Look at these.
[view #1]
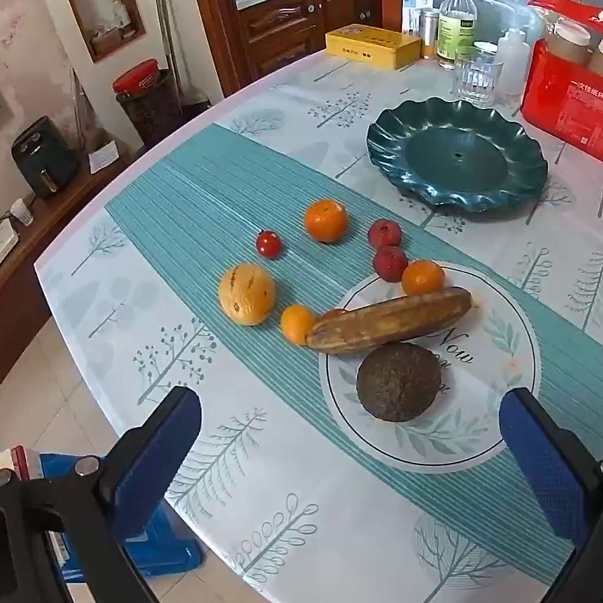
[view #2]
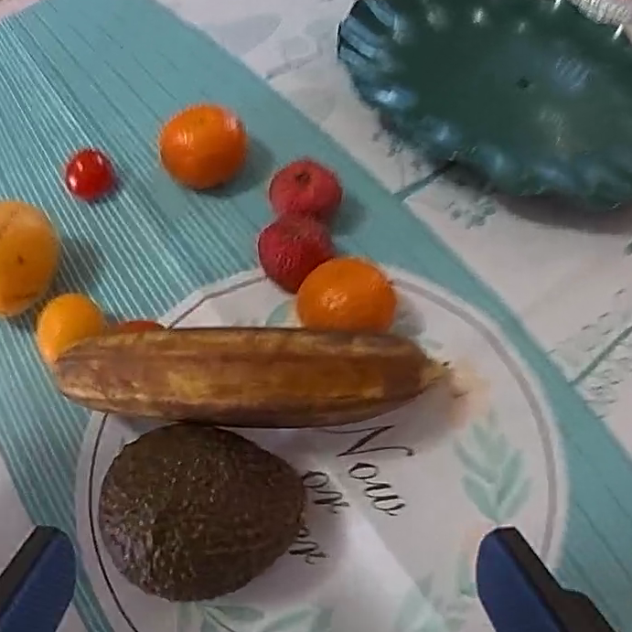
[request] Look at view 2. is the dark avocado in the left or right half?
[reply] Left
